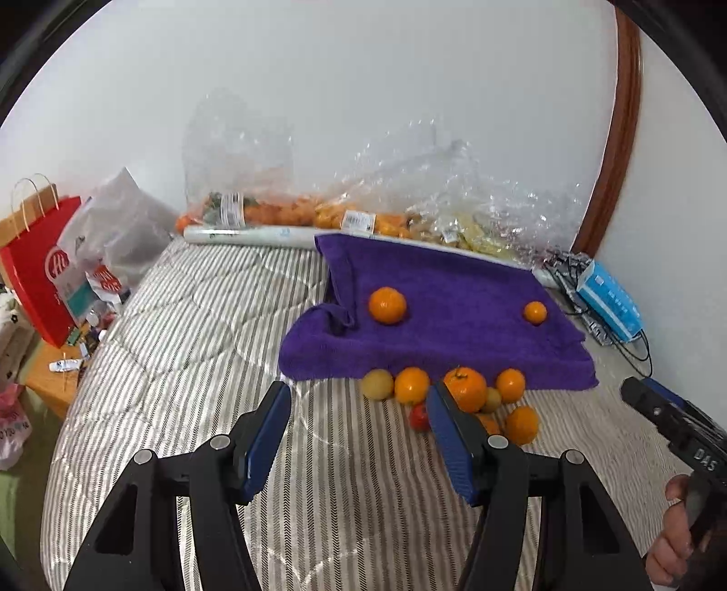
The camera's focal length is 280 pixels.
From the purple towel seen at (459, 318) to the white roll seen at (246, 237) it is 12.8 inches.
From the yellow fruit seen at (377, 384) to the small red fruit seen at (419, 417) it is 1.8 inches.
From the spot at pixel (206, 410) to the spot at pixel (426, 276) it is 12.9 inches.
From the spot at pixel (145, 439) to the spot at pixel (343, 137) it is 20.6 inches.
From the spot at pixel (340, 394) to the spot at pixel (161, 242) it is 18.9 inches.
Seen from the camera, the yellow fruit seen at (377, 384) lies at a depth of 9.0 inches.
